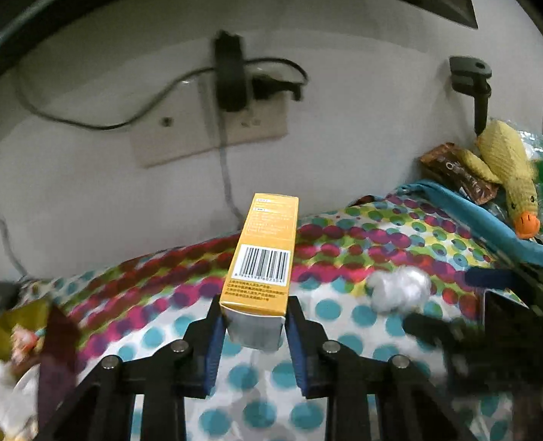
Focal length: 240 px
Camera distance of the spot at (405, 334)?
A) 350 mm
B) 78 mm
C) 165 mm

C

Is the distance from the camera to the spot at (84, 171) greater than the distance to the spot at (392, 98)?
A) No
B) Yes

A

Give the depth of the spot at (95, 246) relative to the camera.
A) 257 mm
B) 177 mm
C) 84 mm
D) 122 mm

A

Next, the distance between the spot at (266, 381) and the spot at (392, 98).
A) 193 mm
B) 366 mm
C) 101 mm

B

